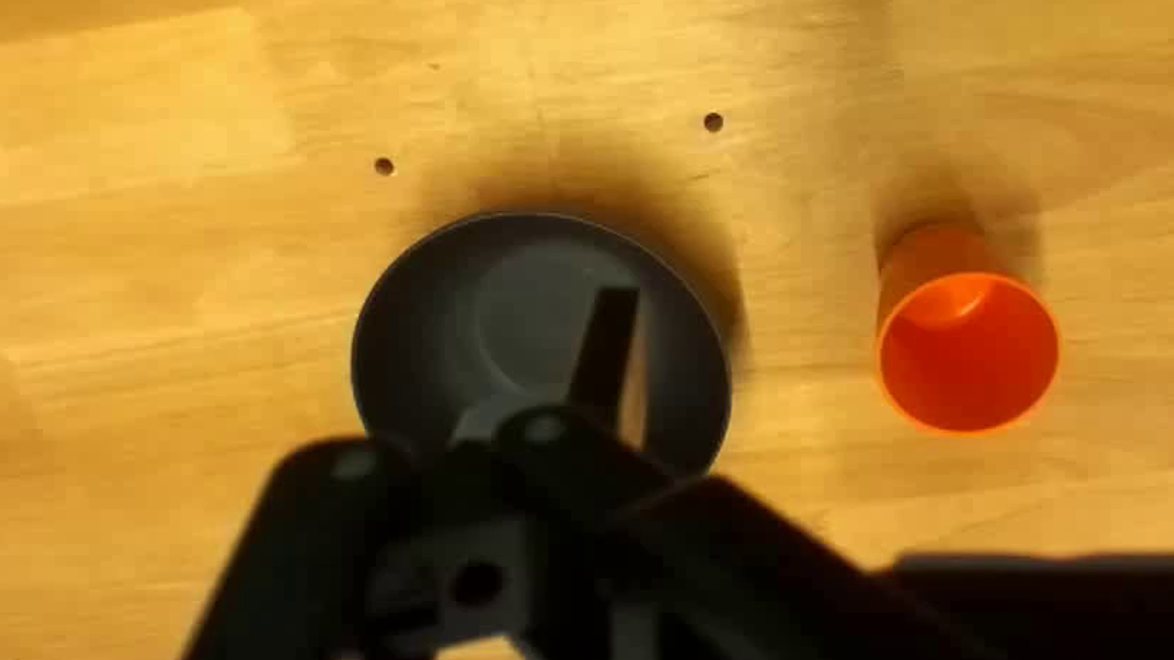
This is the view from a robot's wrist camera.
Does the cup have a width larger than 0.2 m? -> No.
